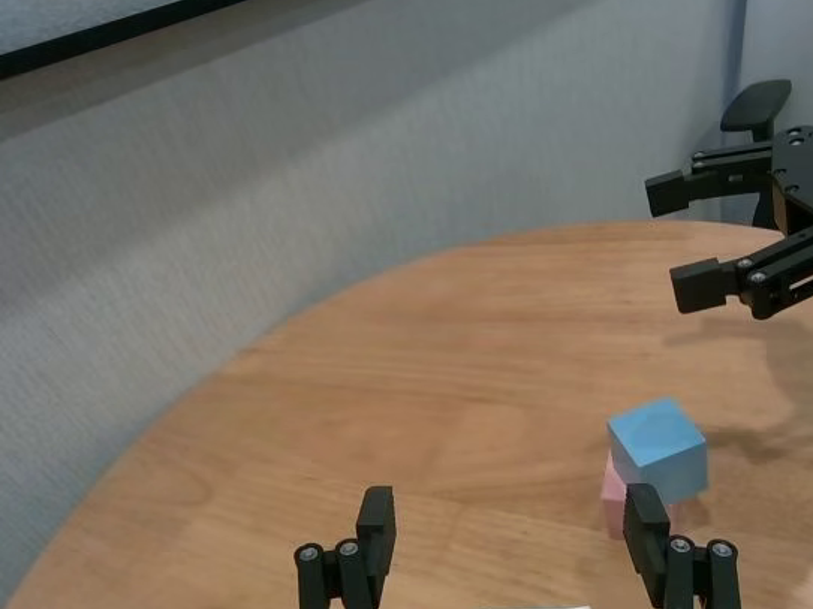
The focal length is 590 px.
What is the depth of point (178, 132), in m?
0.427
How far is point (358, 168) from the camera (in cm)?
55.6
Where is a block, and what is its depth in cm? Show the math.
Location: (656, 445)
Edges: (642, 407), (677, 501)
Apparent size = sqrt((677 - 642)^2 + (501 - 407)^2) = 100 px
Actual size ≈ 4.1 cm
Depth = focal length * actual size / apparent size = 590 * 4.1 / 100 = 24.2 cm
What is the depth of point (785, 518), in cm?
26.0
